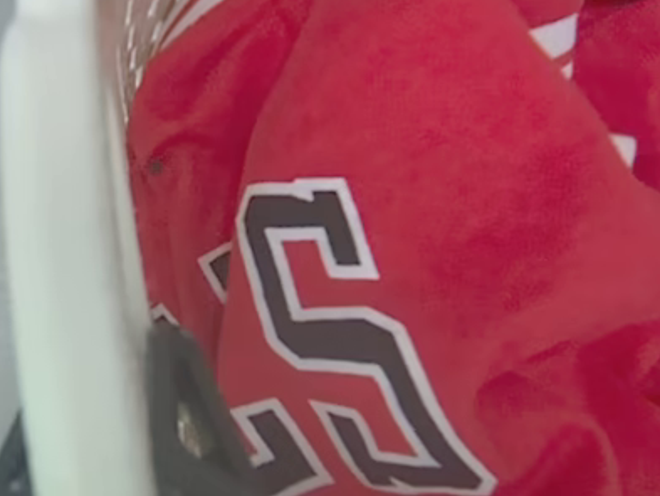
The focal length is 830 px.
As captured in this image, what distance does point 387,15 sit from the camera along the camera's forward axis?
172 mm

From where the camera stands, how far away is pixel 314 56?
0.557ft

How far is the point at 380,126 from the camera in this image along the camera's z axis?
165 mm

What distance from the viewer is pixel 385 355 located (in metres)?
0.152

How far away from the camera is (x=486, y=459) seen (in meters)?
0.154

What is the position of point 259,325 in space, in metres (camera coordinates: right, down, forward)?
(-0.013, 0.015, 0.158)

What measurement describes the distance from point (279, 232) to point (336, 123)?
0.078ft

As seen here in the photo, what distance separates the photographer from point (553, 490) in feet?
0.522

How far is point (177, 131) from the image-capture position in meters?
0.180

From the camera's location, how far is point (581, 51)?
0.232 meters

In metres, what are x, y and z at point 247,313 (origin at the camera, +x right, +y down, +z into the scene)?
(-0.016, 0.013, 0.159)

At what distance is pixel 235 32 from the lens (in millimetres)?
187

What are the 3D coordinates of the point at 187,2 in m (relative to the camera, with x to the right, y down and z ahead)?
(-0.034, -0.058, 0.196)
